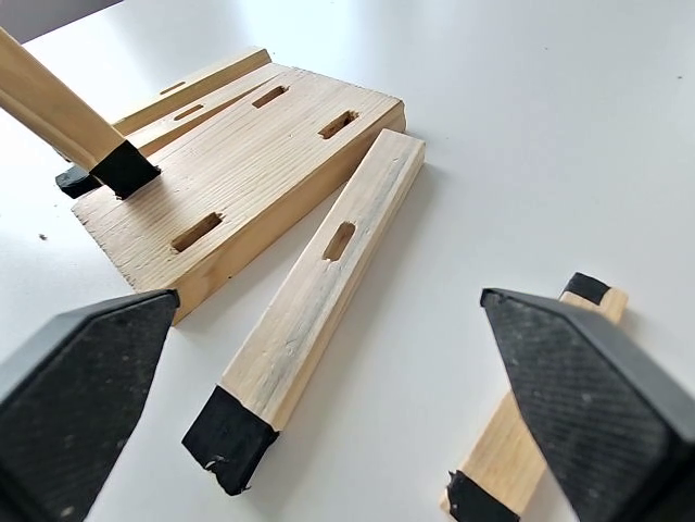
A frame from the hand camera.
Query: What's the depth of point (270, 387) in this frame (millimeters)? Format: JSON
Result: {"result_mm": 147}
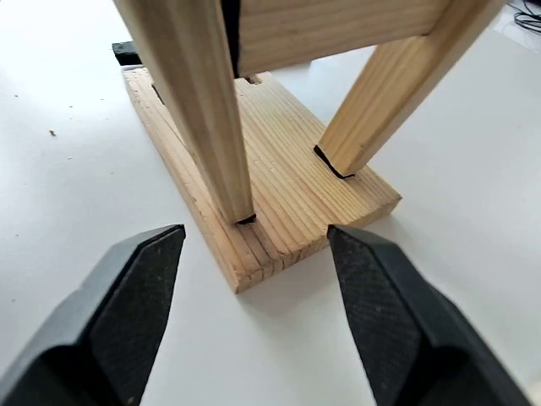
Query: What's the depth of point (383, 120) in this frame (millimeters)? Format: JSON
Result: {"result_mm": 142}
